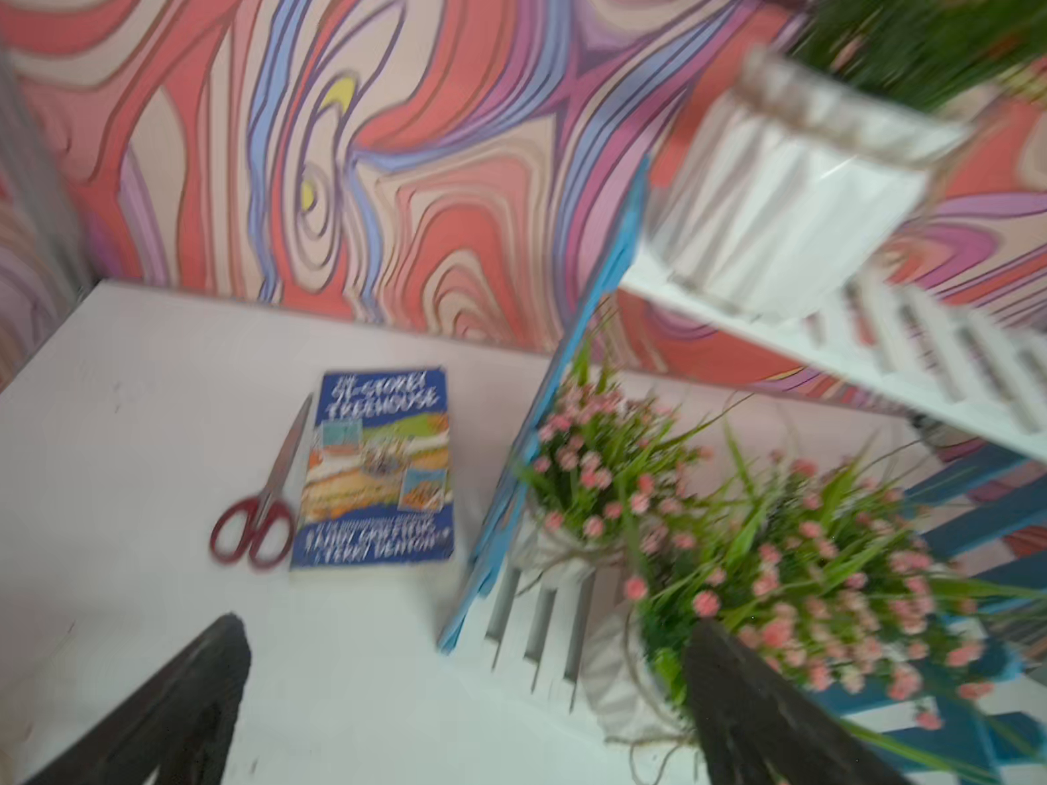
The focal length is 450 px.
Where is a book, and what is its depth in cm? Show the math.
Pixel: (376, 501)
Endpoints: (306, 471), (449, 465)
Size in pixels = √((449 − 306)² + (471 − 465)²) = 143 px
True size ≈ 12.9 cm
Depth = focal length × true size ÷ size in pixels = 450 × 12.9 ÷ 143 = 40.6 cm
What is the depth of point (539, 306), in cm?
58.2
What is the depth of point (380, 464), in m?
0.408
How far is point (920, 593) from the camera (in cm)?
22.5
